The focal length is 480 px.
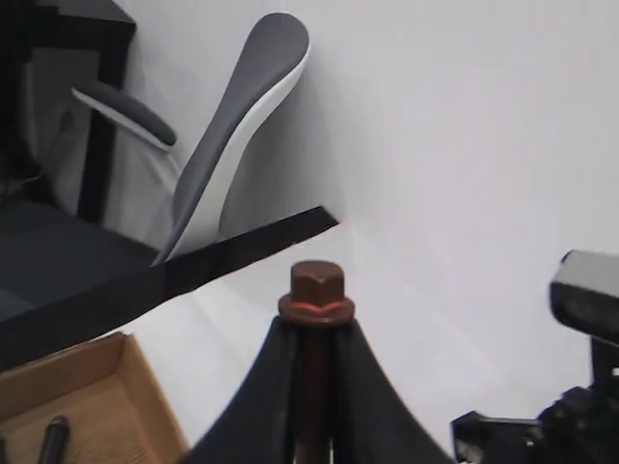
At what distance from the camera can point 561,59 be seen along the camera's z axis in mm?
461

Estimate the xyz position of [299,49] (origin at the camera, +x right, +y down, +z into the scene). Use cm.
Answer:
(-1.2, -18.4, 54.5)

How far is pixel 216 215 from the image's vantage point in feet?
1.675

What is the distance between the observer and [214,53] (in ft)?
2.704

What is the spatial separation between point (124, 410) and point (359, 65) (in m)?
0.466

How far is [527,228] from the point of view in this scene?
20.16 inches

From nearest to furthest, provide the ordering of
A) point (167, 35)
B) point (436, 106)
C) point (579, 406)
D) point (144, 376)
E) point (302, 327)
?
point (302, 327)
point (579, 406)
point (144, 376)
point (436, 106)
point (167, 35)

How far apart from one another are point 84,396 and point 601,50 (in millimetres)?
538

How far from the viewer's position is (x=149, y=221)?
0.952m

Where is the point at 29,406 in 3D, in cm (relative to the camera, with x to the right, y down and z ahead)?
(-21.6, 15.0, 37.1)

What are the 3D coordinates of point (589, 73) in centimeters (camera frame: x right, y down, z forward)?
(26.0, -12.8, 44.9)

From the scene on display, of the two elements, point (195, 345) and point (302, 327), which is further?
point (195, 345)

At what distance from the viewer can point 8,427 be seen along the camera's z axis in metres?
0.354

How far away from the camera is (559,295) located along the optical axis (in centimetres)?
21.1

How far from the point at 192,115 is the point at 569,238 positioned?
25.71 inches

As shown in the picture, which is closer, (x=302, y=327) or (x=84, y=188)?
(x=302, y=327)

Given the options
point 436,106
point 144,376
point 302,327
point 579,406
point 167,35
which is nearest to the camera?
point 302,327

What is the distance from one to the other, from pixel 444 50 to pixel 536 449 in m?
0.432

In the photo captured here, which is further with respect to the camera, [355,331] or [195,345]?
[195,345]

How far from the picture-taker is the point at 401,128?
587mm

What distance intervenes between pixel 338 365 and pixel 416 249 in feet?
1.699

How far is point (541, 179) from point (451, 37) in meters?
0.181

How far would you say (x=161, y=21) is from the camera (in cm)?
92.2
